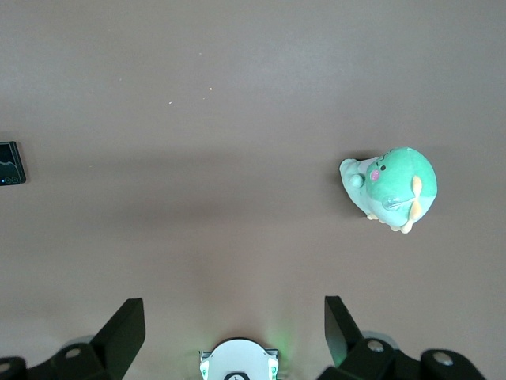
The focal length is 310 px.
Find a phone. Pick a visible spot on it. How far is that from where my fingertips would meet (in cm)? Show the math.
Where the fingertips would meet: pixel (234, 302), depth ≈ 16.4 cm
Phone: pixel (10, 163), depth ≈ 58.6 cm
Ahead = object depth - fingertip depth = 58.6 - 16.4 = 42.2 cm
Right of the fingertips ≈ -46.1 cm
Down from the fingertips ≈ -11.3 cm
Distance = √(ahead² + right² + down²) = √(42.2² + (-46.1)² + (-11.3)²) = 63.5 cm
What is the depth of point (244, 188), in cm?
62.1
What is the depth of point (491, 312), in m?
0.71
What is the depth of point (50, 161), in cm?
59.9
